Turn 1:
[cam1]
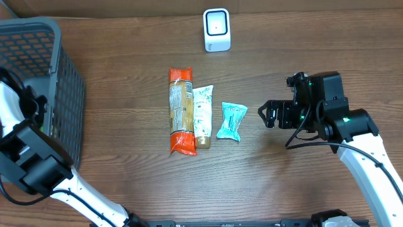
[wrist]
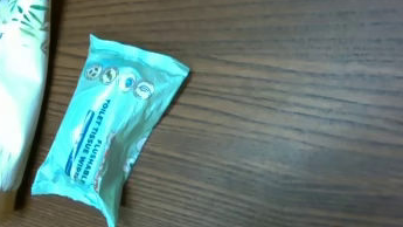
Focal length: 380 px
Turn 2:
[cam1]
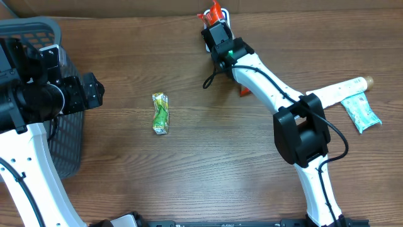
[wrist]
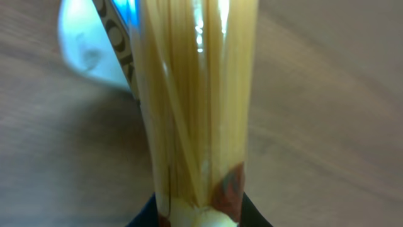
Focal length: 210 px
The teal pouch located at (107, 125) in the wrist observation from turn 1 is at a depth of 25.6cm.
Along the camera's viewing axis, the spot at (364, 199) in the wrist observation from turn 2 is 27.8cm out.
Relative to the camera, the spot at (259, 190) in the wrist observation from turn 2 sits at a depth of 20.8cm.
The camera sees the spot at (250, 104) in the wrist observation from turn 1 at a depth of 26.0cm.
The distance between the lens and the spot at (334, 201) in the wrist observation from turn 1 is 24.2cm.
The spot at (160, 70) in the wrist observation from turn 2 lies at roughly 6.0cm from the camera.
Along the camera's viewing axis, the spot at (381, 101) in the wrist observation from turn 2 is 34.4cm out.
